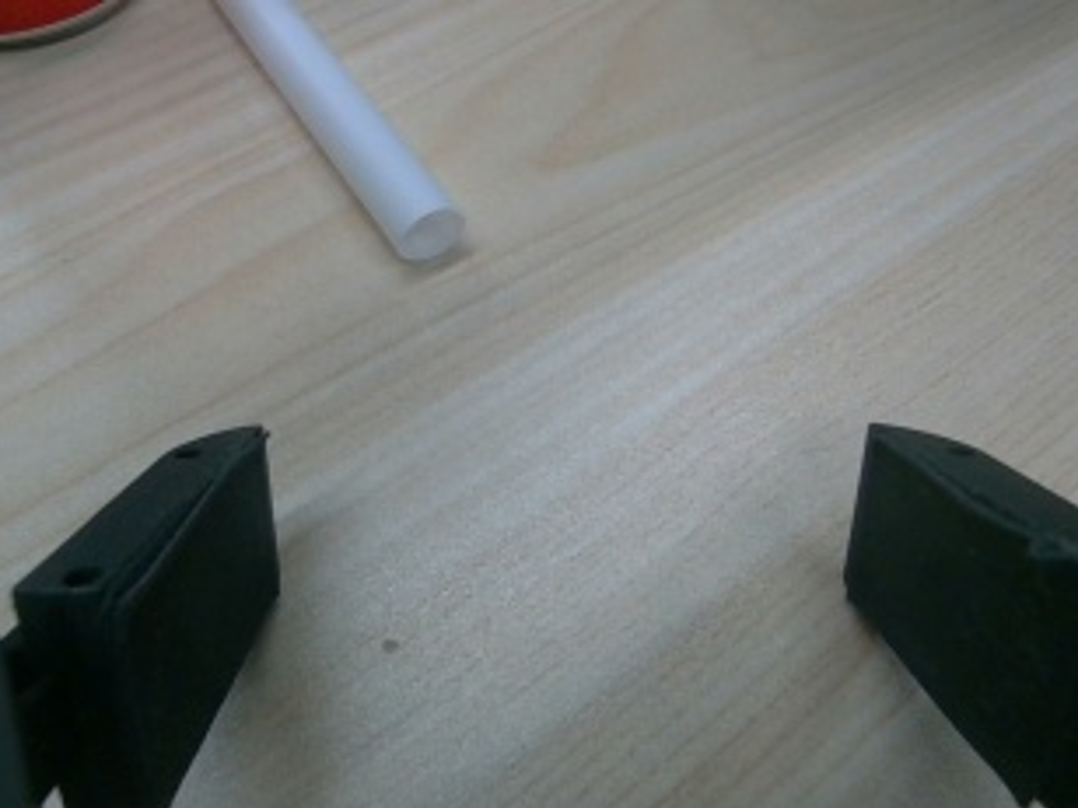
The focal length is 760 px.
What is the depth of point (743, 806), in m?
0.090
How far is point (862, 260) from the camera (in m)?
0.132
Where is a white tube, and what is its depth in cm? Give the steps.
Pixel: (397, 187)
Edge pixels: (315, 140), (366, 103)
Apparent size = sqrt((366 - 315)^2 + (140 - 103)^2) = 63 px
Physical size: about 1.1 cm
Depth = focal length * physical size / apparent size = 760 * 1.1 / 63 = 13.3 cm
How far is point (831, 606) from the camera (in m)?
0.102
